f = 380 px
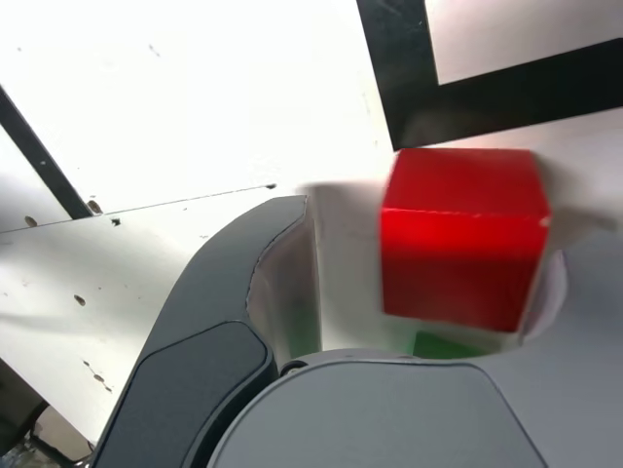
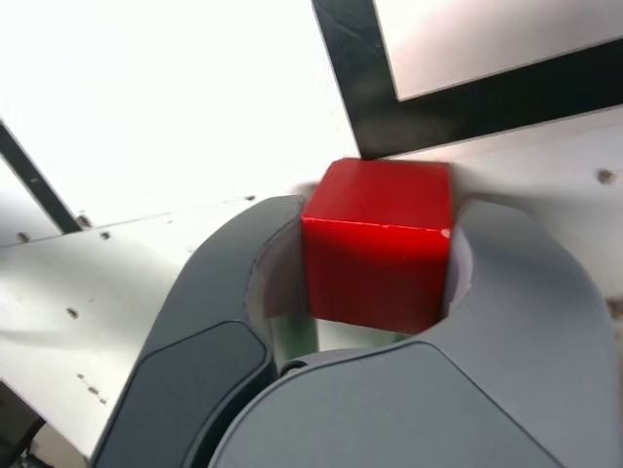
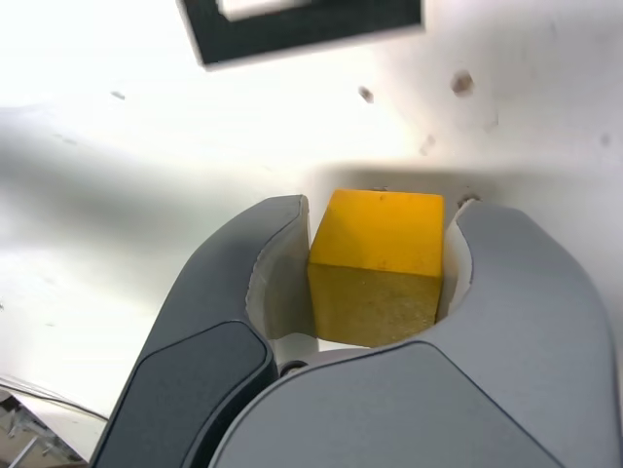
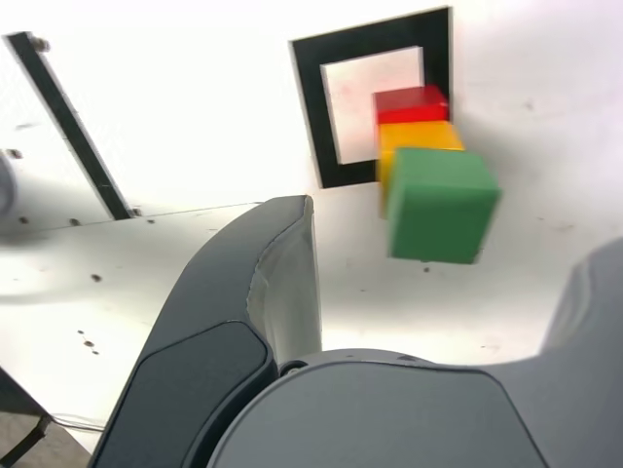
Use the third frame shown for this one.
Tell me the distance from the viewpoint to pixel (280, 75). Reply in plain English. I'd estimate 17 cm.
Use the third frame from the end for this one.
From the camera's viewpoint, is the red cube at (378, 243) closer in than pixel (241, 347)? no
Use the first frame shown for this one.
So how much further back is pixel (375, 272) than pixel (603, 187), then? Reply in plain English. Around 5 cm deeper.
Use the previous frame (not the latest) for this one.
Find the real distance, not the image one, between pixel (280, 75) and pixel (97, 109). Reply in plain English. Straight line: 11 cm.
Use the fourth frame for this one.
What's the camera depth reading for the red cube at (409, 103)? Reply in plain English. The red cube at (409, 103) sits about 22 cm away.
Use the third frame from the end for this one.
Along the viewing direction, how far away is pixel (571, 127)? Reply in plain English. It's about 11 cm away.
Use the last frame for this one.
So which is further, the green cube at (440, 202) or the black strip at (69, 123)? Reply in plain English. That's the black strip.
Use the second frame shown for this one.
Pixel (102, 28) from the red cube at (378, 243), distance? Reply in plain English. I'd say 13 cm.
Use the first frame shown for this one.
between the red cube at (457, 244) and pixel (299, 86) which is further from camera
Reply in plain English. Pixel (299, 86) is the farther one.
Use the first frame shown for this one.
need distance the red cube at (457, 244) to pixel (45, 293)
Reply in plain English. It comes to 31 cm.
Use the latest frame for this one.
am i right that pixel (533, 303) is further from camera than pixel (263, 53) yes
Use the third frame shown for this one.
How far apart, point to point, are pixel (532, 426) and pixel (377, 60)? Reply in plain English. Straight line: 14 cm.
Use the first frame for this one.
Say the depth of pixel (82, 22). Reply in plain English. 14 cm, roughly.
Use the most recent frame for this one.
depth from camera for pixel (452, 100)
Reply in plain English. Estimated at 25 cm.
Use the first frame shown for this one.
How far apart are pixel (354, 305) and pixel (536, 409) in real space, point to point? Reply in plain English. Looks like 13 cm.
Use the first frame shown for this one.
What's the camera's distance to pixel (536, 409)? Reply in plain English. Its depth is about 5 cm.
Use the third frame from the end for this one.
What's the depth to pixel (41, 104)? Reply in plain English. Looks like 17 cm.
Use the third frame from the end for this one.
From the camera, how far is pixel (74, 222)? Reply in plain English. Depth: 22 cm.
